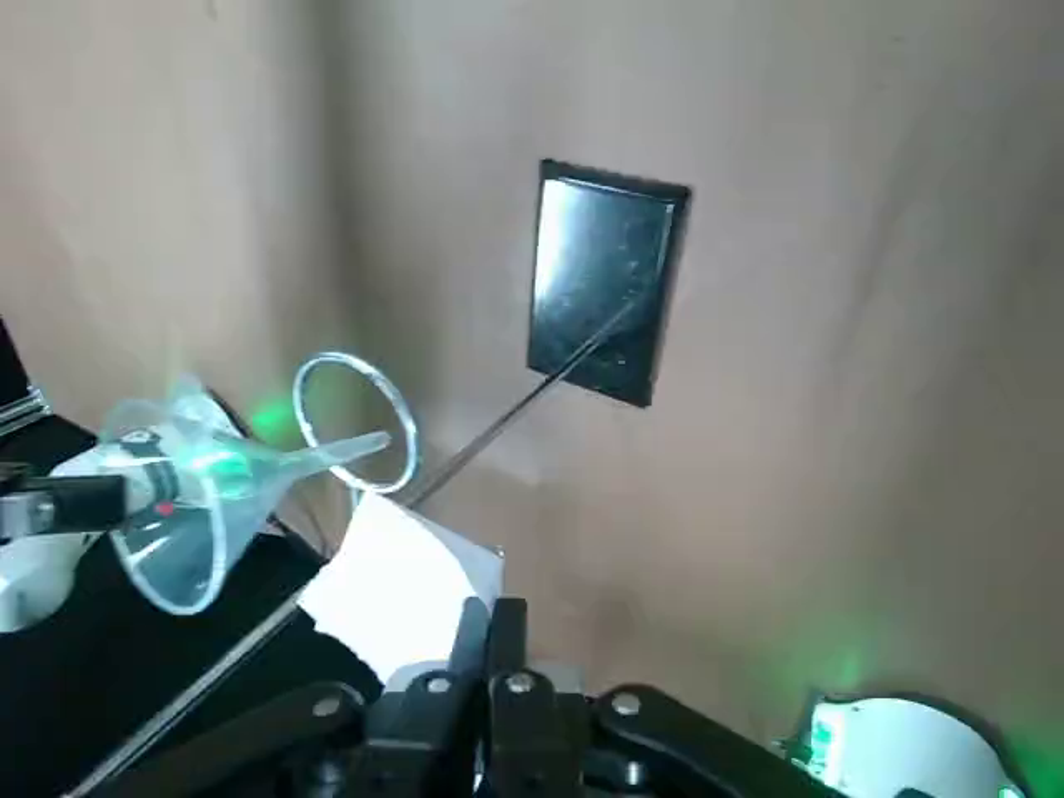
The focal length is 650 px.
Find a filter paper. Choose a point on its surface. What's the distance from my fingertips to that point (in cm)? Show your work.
Where the fingertips would meet: at (498, 627), depth ≈ 15.6 cm
Filter paper: at (406, 586), depth ≈ 17.0 cm
Forward = object depth - fingertip depth = 17.0 - 15.6 = 1.4 cm
Right of the fingertips ≈ -2.5 cm
Down from the fingertips ≈ -0.6 cm
Total distance = √(forward² + right² + down²) = √(1.4² + (-2.5)² + (-0.6)²) = 2.9 cm
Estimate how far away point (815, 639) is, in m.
0.652
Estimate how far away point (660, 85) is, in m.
0.488
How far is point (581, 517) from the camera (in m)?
0.738
